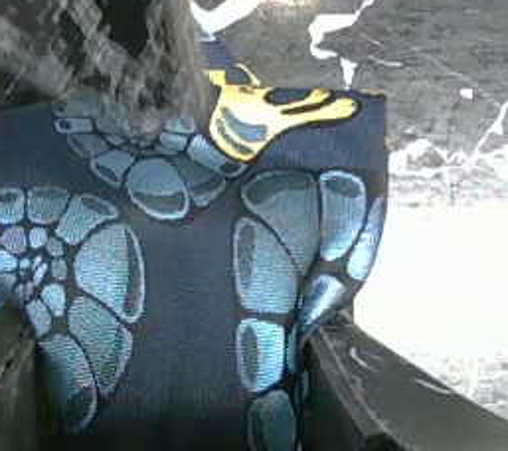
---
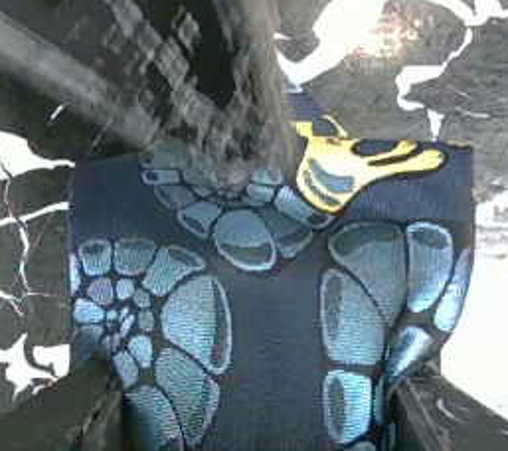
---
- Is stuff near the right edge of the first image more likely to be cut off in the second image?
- yes
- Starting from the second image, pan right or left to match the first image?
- right
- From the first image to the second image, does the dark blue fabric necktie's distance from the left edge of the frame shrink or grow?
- grow
